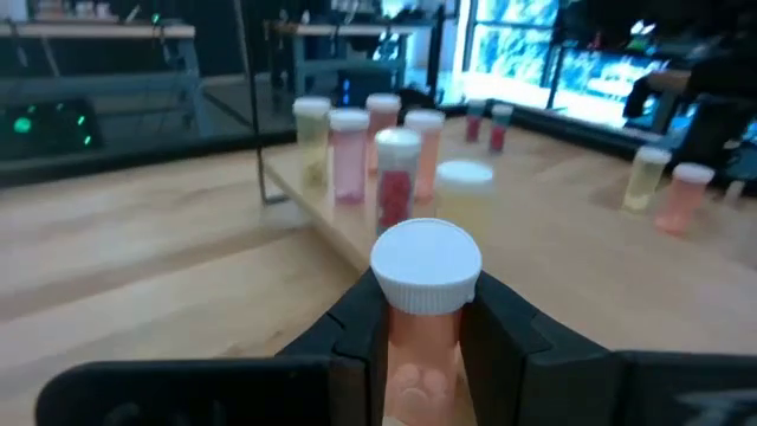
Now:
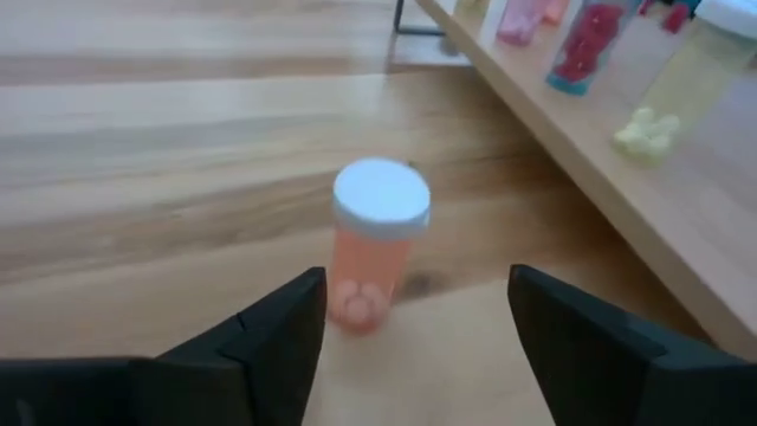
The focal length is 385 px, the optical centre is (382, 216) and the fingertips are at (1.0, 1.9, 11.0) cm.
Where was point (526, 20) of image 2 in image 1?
[356, 184]
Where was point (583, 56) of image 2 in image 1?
[393, 211]
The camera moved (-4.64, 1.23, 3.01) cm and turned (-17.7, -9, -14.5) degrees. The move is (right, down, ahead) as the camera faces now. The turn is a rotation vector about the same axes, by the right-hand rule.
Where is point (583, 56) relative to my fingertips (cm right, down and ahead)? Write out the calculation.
In image 1: (393, 211)
Lens distortion: small
Without the rotation = (393, 211) rotated by (17.7, 9, 14.5) degrees = (473, 99)
Shift in x = 473 − 583 = -110 px
Pixels from centre = 473 − 382 = 91 px
Depth = (focal length × move right − pixels from centre × move ahead) / shift = (385 × (-4.64) − 91 × 3.01) / (-110) = (-1786.4 − 273.91) / (-110) = -2060.31 / (-110) = 18.7 cm
Right of the camera ≈ 9.9 cm
Down from the camera ≈ -7.9 cm
From the fingertips = (right, down, depth) − fingertips = (9.9, -7.9, 18.7) − (1.0, 1.9, 11.0) = (8.9, -9.8, 7.7) cm
Would closing now pinch that exact spot? no
